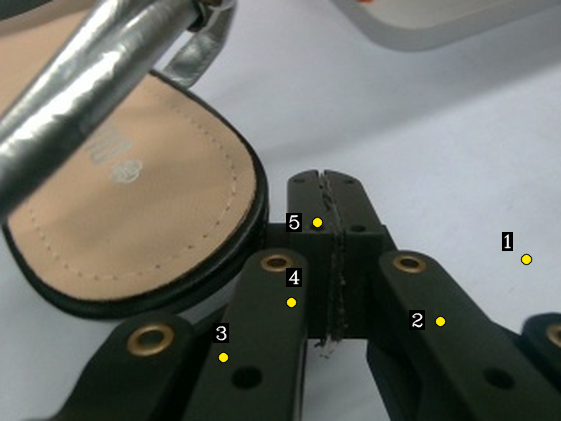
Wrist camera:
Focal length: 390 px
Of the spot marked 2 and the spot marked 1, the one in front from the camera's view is the spot marked 2.
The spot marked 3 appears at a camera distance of 53 mm.
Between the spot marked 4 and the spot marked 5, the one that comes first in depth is the spot marked 4.
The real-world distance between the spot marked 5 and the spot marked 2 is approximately 35 mm.
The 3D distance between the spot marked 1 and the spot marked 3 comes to 113 mm.
